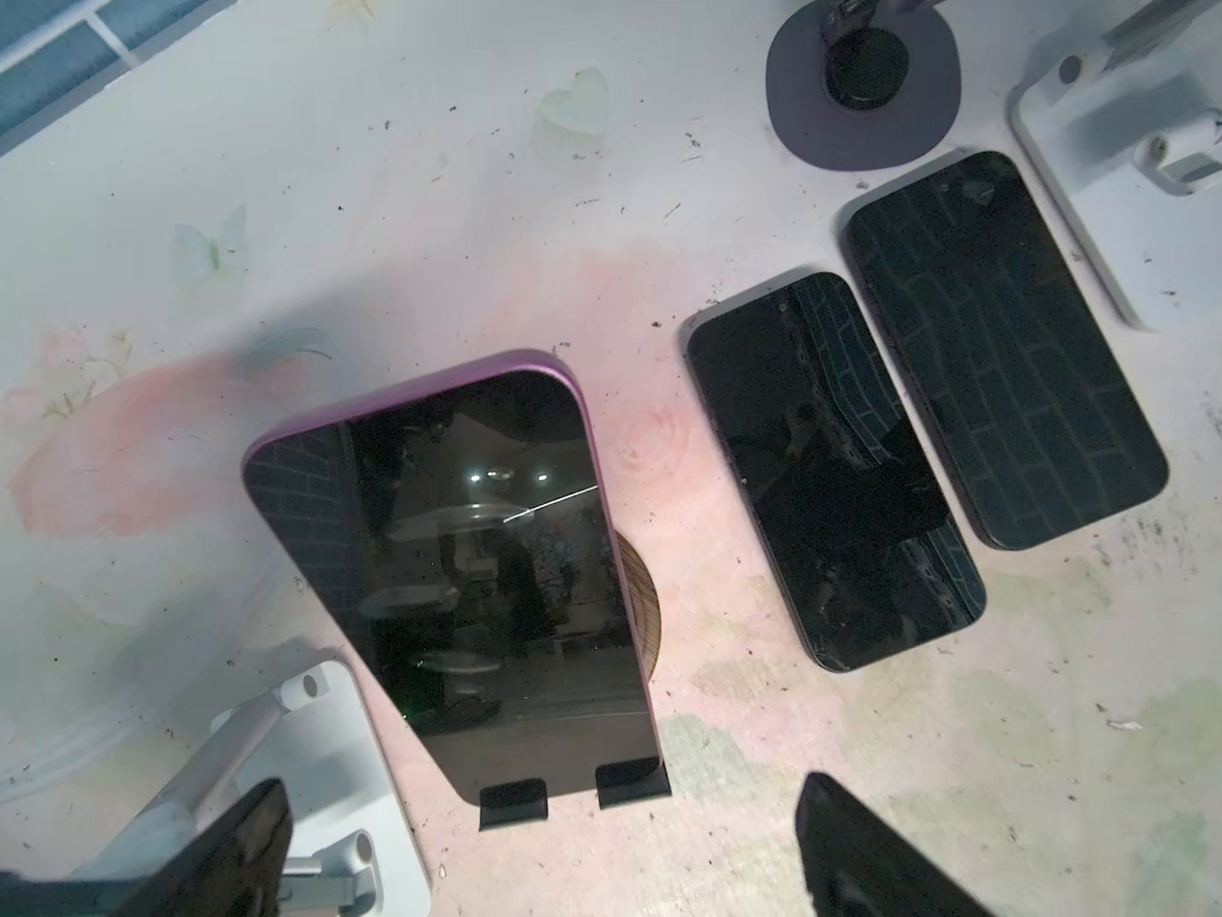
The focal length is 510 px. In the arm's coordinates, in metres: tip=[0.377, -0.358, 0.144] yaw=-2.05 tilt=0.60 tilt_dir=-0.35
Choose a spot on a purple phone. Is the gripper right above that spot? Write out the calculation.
Purple phone: at (429, 494)
Where the gripper would land: (557, 714)
Gap right in the image ≈ -0.021 m
Gap up in the image ≈ 0.050 m
Image right, in the arm's axes = (cos(yaw), sin(yaw)) = (cos(-2.05), sin(-2.05)) = (-0.461, -0.887)
Image up, in the arm's axes = (-sin(yaw), cos(yaw)) = (0.887, -0.461)
Move = gap right * image right + gap up * image up = -0.021 * (-0.461, -0.887) + 0.050 * (0.887, -0.461) = (0.054, -0.004) m
Goal = tip + move = (0.377, -0.358) + (0.054, -0.004) = (0.431, -0.362) m
Length of the move = sqrt(0.054^2 + (-0.004)^2) = 0.054 m
Lined up (within 0.02 m)? 0.054 >= 0.02, so no
